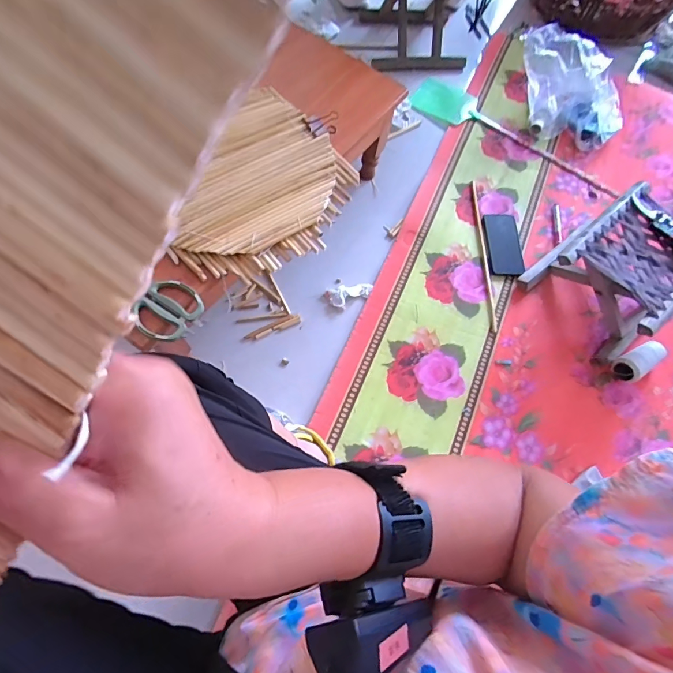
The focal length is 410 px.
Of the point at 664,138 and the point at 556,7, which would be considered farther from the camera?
the point at 556,7

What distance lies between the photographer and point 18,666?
1.033 ft

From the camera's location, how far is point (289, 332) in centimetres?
84.4

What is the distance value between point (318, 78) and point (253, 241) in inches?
17.33

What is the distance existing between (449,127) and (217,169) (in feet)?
2.207

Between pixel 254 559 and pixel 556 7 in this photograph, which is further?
pixel 556 7

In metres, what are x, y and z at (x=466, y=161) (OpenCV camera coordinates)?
(0.321, -0.432, 1.009)

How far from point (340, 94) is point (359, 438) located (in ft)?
2.234

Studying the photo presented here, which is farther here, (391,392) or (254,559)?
(391,392)

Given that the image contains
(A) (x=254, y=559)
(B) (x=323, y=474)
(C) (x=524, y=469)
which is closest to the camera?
(A) (x=254, y=559)

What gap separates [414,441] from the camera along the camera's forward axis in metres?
0.773

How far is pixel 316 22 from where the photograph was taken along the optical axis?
117.1 cm

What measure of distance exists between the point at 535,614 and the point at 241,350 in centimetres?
68.2

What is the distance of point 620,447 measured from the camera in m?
0.790

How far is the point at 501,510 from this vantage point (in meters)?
0.247

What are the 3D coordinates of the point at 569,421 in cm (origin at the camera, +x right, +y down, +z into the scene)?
(45.6, 16.6, 79.9)

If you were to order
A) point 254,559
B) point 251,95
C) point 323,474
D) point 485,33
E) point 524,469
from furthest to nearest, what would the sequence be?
1. point 485,33
2. point 251,95
3. point 524,469
4. point 323,474
5. point 254,559

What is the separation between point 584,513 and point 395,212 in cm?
83.8

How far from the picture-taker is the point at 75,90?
2.792 feet

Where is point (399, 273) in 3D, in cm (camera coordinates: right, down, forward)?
(13.8, -13.8, 89.4)

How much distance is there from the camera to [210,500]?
0.473ft

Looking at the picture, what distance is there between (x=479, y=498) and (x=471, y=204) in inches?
34.02

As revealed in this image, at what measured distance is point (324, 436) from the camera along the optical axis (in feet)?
2.504
